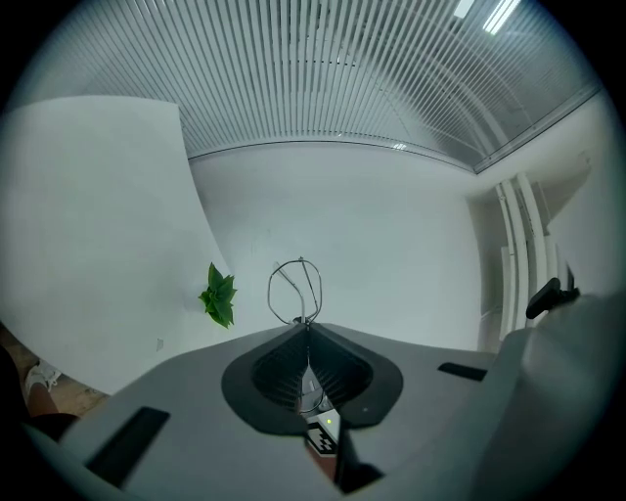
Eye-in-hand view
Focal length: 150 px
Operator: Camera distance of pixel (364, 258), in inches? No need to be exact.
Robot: 28 in.
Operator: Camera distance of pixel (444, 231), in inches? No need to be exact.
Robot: 29 in.
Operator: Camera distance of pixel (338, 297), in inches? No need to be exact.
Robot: 28 in.
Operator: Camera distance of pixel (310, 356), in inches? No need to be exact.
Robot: 4 in.
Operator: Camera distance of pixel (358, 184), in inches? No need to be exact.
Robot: 24 in.
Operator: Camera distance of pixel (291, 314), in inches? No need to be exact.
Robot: 28 in.
